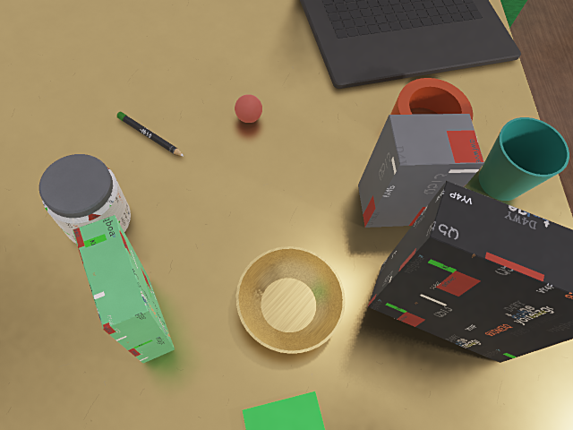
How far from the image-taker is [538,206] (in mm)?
677

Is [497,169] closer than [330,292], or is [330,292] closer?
[330,292]

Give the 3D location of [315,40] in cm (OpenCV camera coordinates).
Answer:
(4.7, -28.4, 78.1)

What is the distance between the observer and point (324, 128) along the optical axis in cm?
70.5

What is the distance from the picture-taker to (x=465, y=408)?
1.803 feet

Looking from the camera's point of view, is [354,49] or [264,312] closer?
[264,312]

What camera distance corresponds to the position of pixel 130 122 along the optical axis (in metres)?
0.67

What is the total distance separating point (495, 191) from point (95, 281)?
1.726 feet

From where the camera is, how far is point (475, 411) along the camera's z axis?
549 millimetres

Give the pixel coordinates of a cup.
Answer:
(527, 152)

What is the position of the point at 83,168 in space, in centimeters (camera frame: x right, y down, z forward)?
(-22.6, -5.1, 53.3)

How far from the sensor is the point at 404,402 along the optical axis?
1.794ft

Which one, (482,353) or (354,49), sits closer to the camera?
(482,353)

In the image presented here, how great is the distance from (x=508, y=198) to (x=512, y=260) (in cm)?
30.7

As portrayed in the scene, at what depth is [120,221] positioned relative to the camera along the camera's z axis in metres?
0.58

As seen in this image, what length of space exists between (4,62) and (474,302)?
2.363 ft

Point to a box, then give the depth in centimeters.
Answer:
(481,276), 41.7 centimeters

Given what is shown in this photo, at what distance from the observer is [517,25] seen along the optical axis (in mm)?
1924

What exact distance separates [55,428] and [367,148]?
0.52 metres
